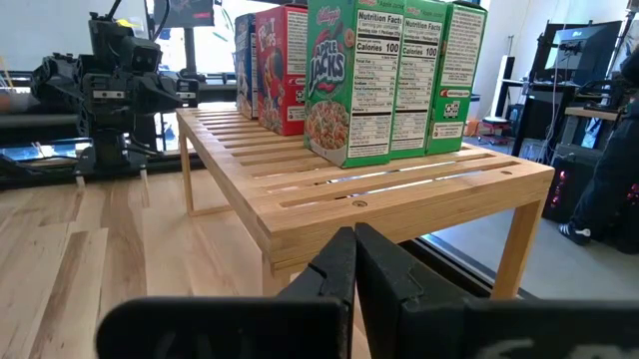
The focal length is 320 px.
The image puts the spot at pixel 194,58 at a depth of 1.5 metres.
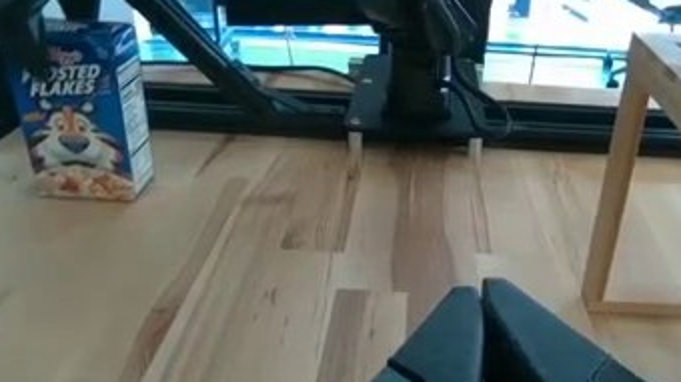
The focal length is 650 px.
The image puts the spot at pixel 383,261 at a depth of 0.4 metres.
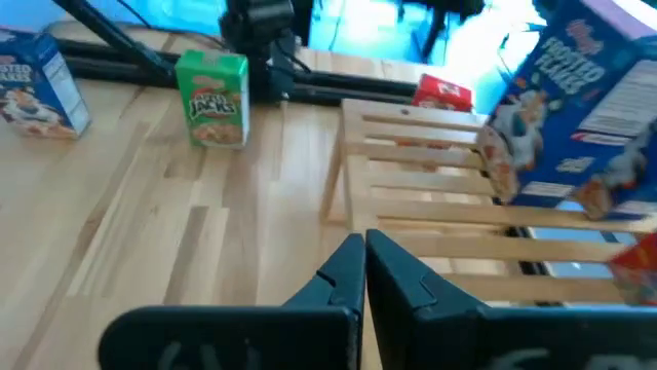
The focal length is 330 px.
The image puts the spot at pixel 584,302 at a depth of 0.2 metres.
